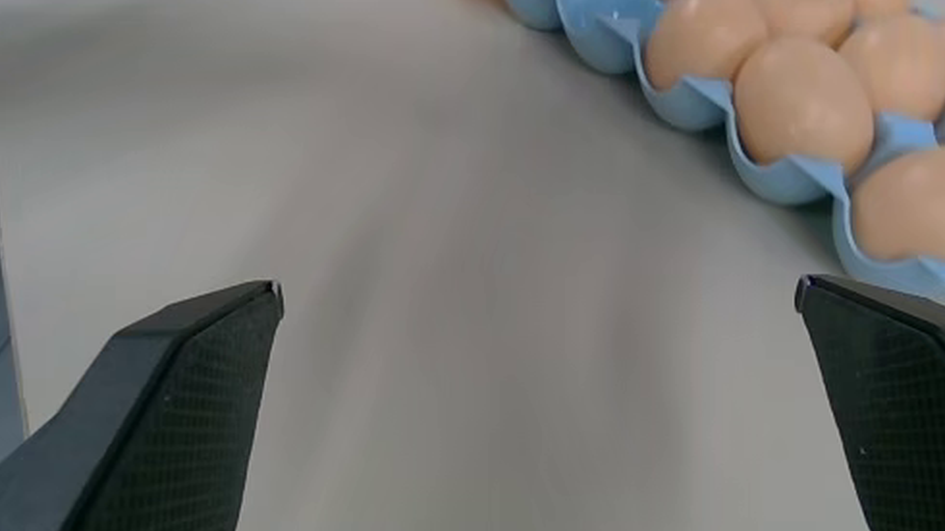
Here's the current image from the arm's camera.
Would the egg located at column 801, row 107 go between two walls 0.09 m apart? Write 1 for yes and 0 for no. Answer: 1
